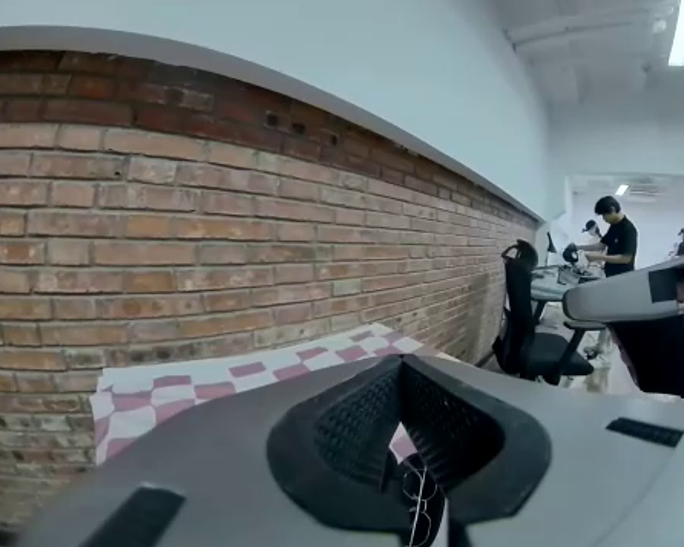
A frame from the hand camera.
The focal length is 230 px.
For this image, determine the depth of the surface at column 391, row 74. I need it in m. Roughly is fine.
About 0.53 metres.
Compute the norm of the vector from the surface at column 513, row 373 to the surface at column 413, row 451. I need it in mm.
About 1173 millimetres apart.
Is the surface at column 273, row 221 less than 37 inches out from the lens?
Yes.
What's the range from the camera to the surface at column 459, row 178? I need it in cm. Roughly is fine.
It's 104 centimetres away.
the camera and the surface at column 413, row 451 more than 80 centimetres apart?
No.
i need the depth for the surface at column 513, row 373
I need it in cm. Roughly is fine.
It's 108 centimetres away.
